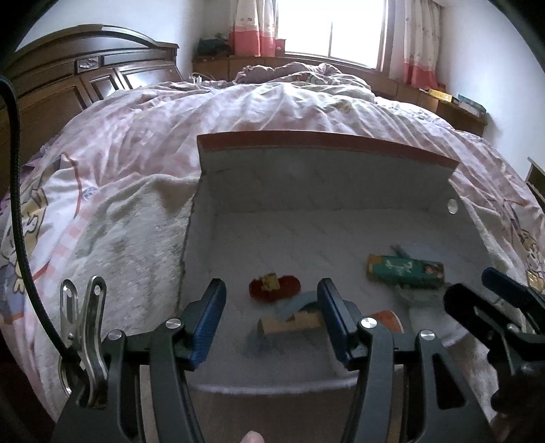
Question: Tell me how far into the scene the spot at pixel (368, 340) sits, measured from the camera. Round it.
Answer: 3 in

Question: How far is the spot at pixel (291, 118) from the spot at pixel (368, 340)? Round it.
Answer: 15 in

Question: Along the camera's viewing axis, how much farther is the spot at pixel (291, 118) than the spot at pixel (200, 283)? Round it.
Answer: 8 in

Question: Depth of the spot at pixel (278, 252) from the viewer? Round it.
Answer: 7 in

Question: Tell which is farther away: the spot at pixel (98, 187) or the spot at pixel (162, 186).
Answer: the spot at pixel (98, 187)

Question: What distance separates the spot at pixel (328, 218) from the camera? Round it.
Answer: 8 in

